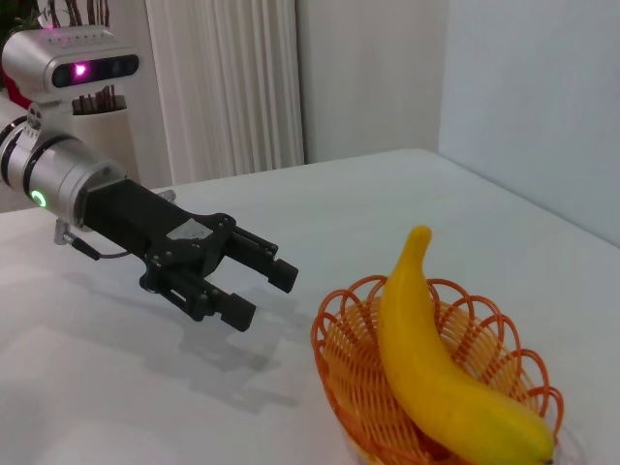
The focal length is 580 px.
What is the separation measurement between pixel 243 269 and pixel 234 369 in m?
0.143

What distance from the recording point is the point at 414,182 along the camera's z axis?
0.714 m

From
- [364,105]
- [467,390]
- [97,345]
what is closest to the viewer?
[467,390]

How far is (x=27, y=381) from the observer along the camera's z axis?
1.329 ft

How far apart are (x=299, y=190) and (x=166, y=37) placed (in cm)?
104.6

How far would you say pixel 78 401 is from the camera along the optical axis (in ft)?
1.257

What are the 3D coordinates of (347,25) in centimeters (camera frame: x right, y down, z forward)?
(7.0, -46.9, 133.1)

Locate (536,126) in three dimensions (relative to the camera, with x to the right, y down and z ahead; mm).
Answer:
(230, -112, 619)

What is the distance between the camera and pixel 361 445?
296mm

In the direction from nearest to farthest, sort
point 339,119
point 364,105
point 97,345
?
point 97,345 < point 364,105 < point 339,119

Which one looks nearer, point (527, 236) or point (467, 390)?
point (467, 390)

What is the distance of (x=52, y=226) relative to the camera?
64.3 cm

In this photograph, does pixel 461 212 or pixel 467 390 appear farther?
pixel 461 212

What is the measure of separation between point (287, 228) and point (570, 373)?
313mm

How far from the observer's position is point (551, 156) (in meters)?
0.605

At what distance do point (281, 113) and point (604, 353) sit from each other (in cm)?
143.2

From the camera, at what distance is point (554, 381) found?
0.380 m

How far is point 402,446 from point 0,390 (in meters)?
0.269

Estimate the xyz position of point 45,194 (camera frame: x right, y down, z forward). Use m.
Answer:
(-0.182, -0.026, 0.397)

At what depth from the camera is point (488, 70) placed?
0.679 meters

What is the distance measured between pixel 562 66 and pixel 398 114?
23.49 inches

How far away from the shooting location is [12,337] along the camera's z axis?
453 millimetres

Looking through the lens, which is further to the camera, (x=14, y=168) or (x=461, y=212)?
(x=461, y=212)
